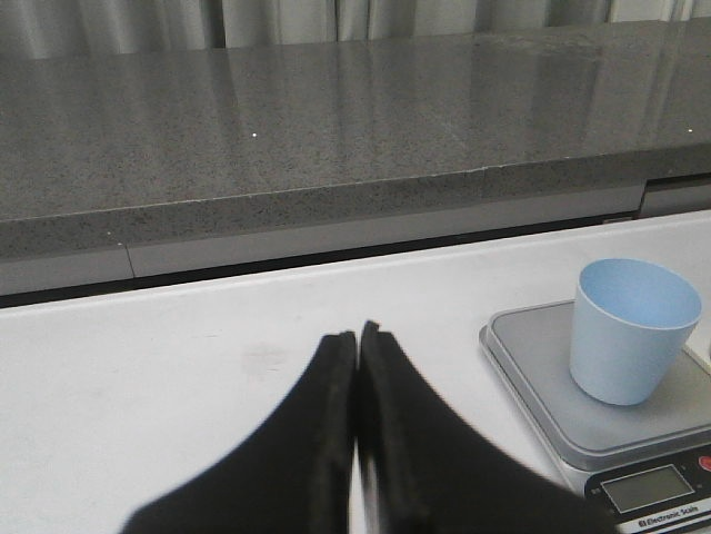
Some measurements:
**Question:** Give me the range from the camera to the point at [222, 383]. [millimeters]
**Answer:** 456 mm, roughly.

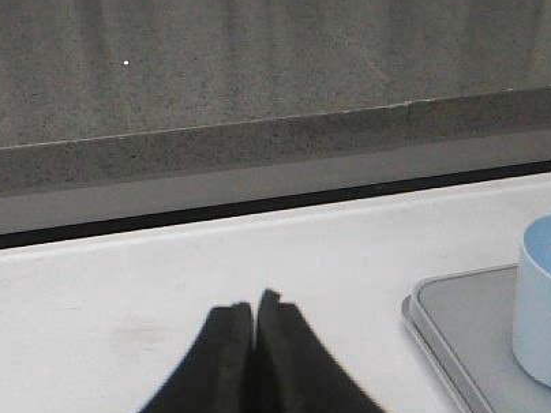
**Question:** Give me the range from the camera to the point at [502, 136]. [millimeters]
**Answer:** 641 mm, roughly.

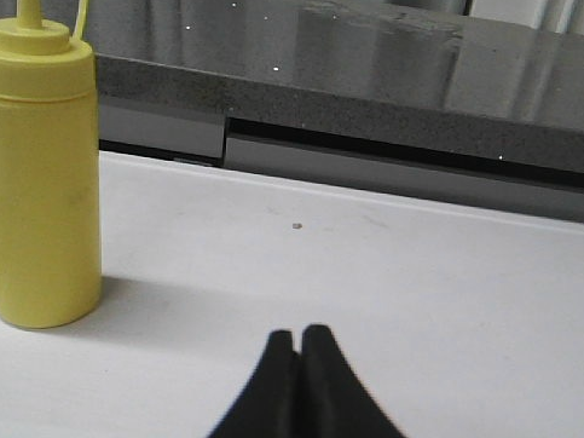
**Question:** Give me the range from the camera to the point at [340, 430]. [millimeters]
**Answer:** 78 mm, roughly.

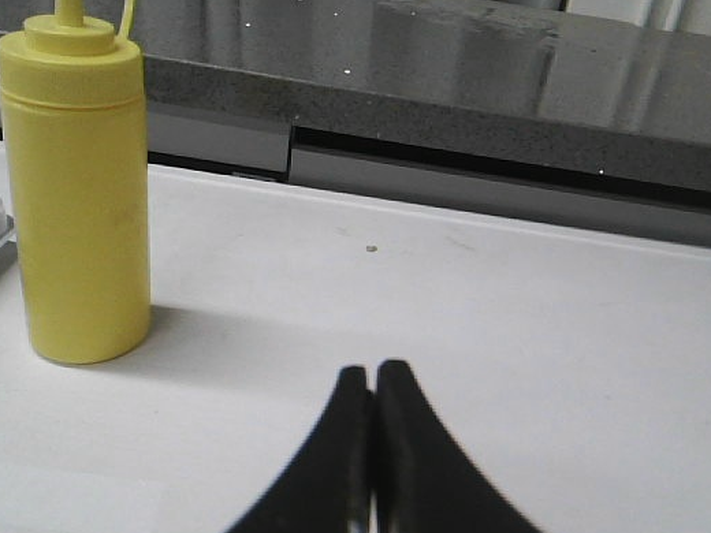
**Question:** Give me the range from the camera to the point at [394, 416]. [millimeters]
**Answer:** 94 mm, roughly.

